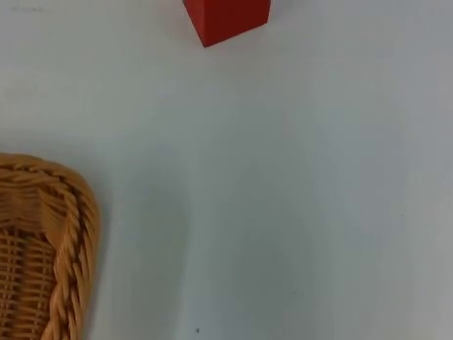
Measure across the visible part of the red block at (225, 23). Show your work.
Real span ≈ 5.1 cm
Endpoints: (192, 23), (264, 23)
Span in the image = 264 - 192 = 72 px
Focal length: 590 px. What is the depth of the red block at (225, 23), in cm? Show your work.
Distance from the camera = focal length · real span / span in the image = 590 · 5.1 / 72 = 41.8 cm
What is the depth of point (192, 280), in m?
0.373
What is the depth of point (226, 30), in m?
0.407
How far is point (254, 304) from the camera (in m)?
0.369
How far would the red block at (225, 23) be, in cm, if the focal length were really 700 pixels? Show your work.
Distance from the camera = focal length · real span / span in the image = 700 · 5.1 / 72 = 49.6 cm
